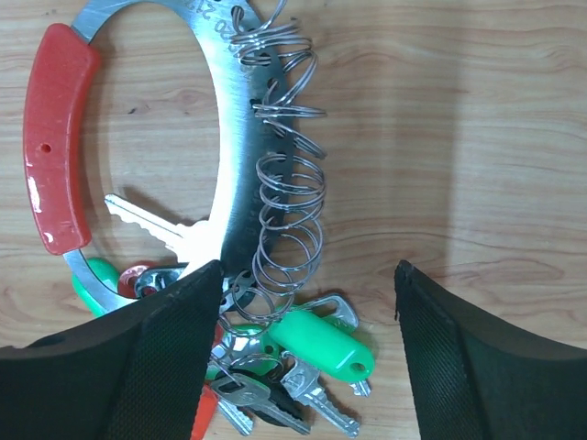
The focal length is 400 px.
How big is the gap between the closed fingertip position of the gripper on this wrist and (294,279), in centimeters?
1.0

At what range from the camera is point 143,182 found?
0.156 metres

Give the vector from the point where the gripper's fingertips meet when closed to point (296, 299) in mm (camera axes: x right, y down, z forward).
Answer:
(-4, 13, 11)

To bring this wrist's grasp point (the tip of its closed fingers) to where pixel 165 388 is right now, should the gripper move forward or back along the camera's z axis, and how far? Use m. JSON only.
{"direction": "back", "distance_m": 0.050}

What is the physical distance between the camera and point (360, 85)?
0.423ft

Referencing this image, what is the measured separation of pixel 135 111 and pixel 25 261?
88 mm

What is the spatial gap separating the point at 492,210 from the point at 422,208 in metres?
0.024

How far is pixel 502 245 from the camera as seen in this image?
139mm

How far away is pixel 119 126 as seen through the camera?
14.9cm

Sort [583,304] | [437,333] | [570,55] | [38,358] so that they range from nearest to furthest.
[38,358], [437,333], [570,55], [583,304]

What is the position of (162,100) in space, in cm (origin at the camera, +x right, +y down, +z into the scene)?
(-4.6, -4.2, 14.3)

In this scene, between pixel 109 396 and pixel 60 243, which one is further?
pixel 60 243

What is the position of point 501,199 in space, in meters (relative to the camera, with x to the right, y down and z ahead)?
(0.073, -0.007, 0.133)

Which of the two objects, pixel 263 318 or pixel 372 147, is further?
pixel 263 318

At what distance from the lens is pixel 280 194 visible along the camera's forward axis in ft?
0.472

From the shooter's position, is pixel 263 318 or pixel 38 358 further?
pixel 263 318

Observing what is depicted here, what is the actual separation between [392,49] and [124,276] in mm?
135

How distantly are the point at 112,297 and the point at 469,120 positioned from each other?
0.501ft

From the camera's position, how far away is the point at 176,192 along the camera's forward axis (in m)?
0.154

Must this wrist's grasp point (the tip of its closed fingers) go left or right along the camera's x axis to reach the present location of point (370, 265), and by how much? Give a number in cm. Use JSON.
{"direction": "right", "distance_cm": 2.4}

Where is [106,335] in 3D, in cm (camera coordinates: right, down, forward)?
(-3.7, 2.3, 8.2)

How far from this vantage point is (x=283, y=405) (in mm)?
169

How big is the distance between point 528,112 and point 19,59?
17.7 centimetres

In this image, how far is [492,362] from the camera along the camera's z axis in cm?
6.2

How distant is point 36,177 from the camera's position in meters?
0.152

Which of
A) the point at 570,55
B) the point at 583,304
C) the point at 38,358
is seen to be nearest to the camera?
the point at 38,358
